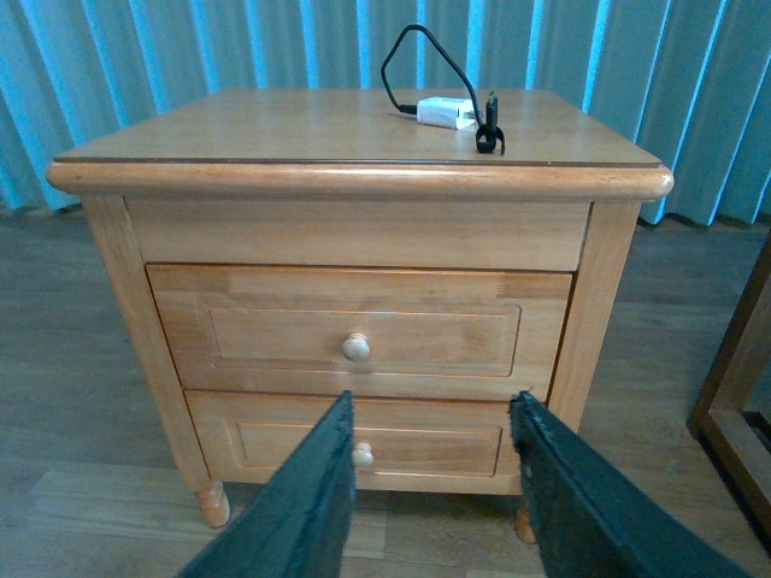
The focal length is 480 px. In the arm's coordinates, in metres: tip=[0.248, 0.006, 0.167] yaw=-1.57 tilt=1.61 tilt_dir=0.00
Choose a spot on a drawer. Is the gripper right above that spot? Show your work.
Drawer: at (440, 334)
Where the gripper would land: below the image
Error right in the image ~ 0.037 m
Error up in the image ~ 0.305 m
Image right, in the arm's axes = (cos(yaw), sin(yaw)) = (cos(-1.57), sin(-1.57)) = (0.001, -1.000)
Image up, in the arm's axes = (-sin(yaw), cos(yaw)) = (1.000, 0.001)
Move = error right * image right + error up * image up = 0.037 * (0.001, -1.000) + 0.305 * (1.000, 0.001) = (0.305, -0.037) m
New position = tip + move = (0.248, 0.006) + (0.305, -0.037) = (0.553, -0.031) m
Length of the move = sqrt(0.305**2 + (-0.037)**2) = 0.307 m
Lined up (within 0.02 m)? 0.307 >= 0.02, so no
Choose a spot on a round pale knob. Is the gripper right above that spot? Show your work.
Round pale knob: at (354, 346)
Where the gripper would land: below the image
Error right in the image ~ -0.043 m
Error up in the image ~ 0.294 m
Image right, in the arm's axes = (cos(yaw), sin(yaw)) = (cos(-1.57), sin(-1.57)) = (0.001, -1.000)
Image up, in the arm's axes = (-sin(yaw), cos(yaw)) = (1.000, 0.001)
Move = error right * image right + error up * image up = -0.043 * (0.001, -1.000) + 0.294 * (1.000, 0.001) = (0.294, 0.043) m
New position = tip + move = (0.248, 0.006) + (0.294, 0.043) = (0.542, 0.049) m
Length of the move = sqrt(0.294**2 + 0.043**2) = 0.297 m
Lined up (within 0.02 m)? 0.297 >= 0.02, so no
